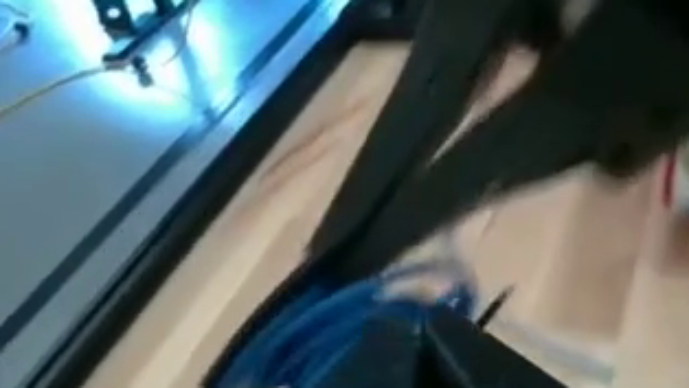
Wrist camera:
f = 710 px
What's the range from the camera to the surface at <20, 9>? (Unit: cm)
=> 351.4 cm
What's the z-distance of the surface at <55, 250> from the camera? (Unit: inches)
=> 75.0 in
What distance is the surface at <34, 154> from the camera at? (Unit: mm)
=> 2360 mm
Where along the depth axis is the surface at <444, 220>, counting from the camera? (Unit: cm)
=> 14.5 cm
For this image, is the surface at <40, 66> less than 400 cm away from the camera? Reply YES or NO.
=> YES
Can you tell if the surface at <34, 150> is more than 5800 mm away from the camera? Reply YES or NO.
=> NO
